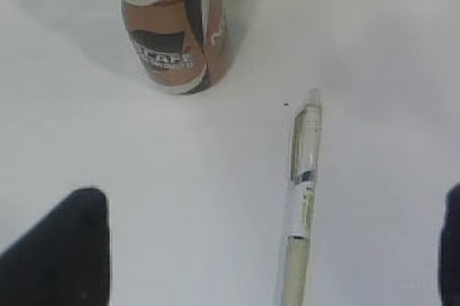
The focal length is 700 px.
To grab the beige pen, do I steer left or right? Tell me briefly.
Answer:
Right, as far as I can tell.
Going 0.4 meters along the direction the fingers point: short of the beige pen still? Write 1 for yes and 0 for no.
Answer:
0
